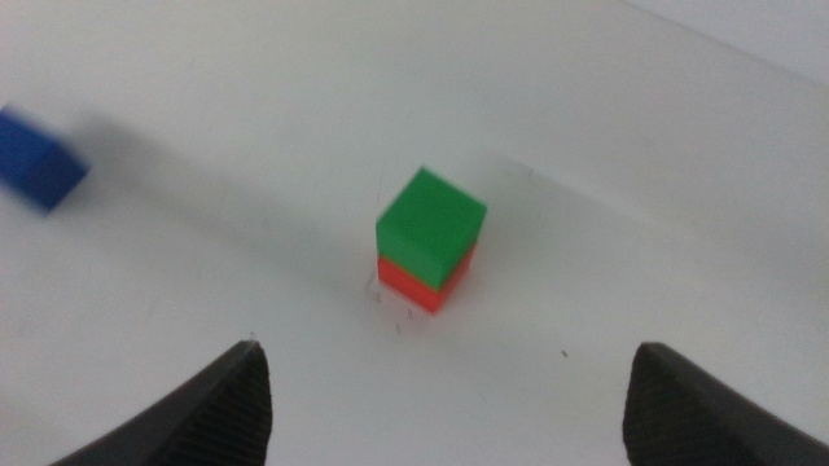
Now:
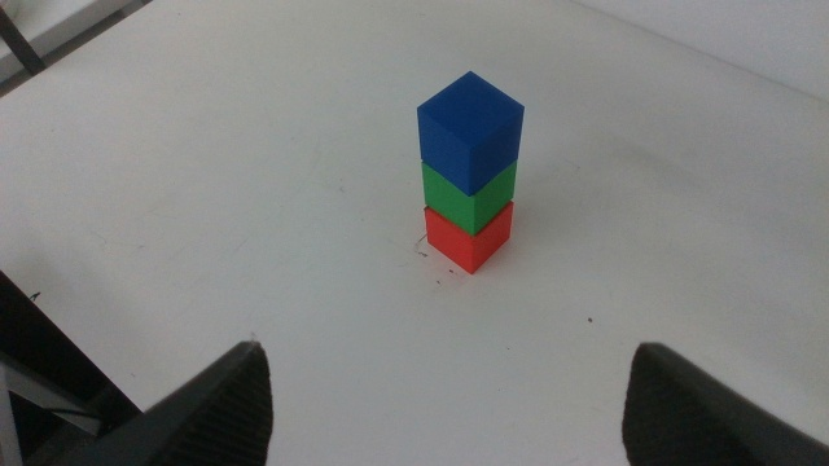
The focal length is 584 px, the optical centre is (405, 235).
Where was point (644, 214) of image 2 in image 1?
[602, 216]
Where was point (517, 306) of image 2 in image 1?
[488, 347]
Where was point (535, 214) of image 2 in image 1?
[491, 230]
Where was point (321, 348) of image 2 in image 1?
[279, 436]
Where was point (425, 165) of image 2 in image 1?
[383, 232]
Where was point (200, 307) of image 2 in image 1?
[118, 406]
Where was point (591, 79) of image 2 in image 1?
[528, 48]
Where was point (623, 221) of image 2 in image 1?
[583, 228]
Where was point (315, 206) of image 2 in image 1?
[237, 250]
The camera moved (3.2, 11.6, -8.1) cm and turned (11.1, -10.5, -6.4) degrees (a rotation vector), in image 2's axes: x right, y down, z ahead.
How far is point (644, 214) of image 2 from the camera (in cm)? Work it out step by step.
Same point in image 1: (602, 216)
Lens distortion: small
Without the rotation = (602, 216) rotated by (-11.1, 10.5, 6.4) degrees = (730, 364)
Shift in y = 364 - 214 = 150 px
Pixels from centre = 364 - 235 = 129 px
Depth = (focal length * move down - pixels from centre * move ahead) / shift = (584 * 11.6 - 129 * (-8.1)) / 150 = (6774.4 - (-1044.9)) / 150 = 7819.3 / 150 = 52.1 cm
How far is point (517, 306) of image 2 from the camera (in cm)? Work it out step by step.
Same point in image 1: (488, 347)
Lens distortion: small
Without the rotation = (488, 347) rotated by (-11.1, 10.5, 6.4) degrees = (589, 495)
Shift in y = 495 - 306 = 189 px
Pixels from centre = 495 - 235 = 260 px
Depth = (focal length * move down - pixels from centre * move ahead) / shift = (584 * 11.6 - 260 * (-8.1)) / 189 = (6774.4 - (-2106)) / 189 = 8880.4 / 189 = 47.0 cm
